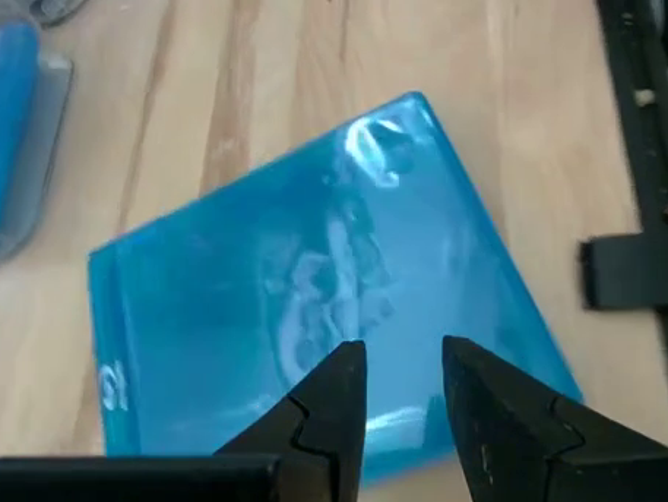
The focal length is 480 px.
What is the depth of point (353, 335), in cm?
16.8
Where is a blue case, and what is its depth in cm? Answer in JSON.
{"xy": [341, 249], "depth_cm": 18.1}
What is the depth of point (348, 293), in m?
0.174
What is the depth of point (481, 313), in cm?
15.8
